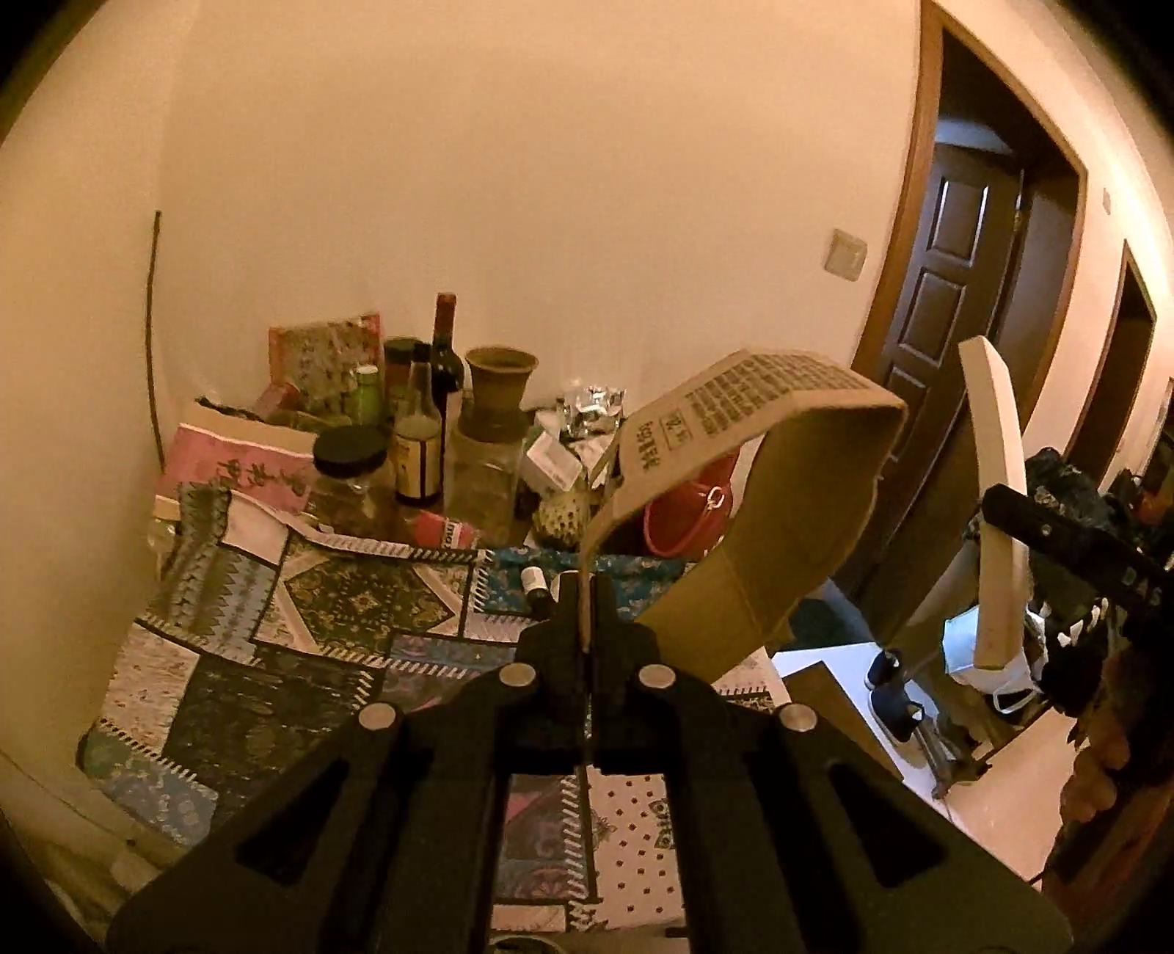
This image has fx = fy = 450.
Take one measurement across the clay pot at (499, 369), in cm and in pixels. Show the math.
True span ≈ 11.7 cm
Edges: (488, 442), (503, 346)
Span in pixels = √((503 - 488)² + (442 - 346)²) = 97 px
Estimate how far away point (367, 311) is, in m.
0.692
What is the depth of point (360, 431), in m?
0.487
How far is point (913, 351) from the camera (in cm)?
134.5
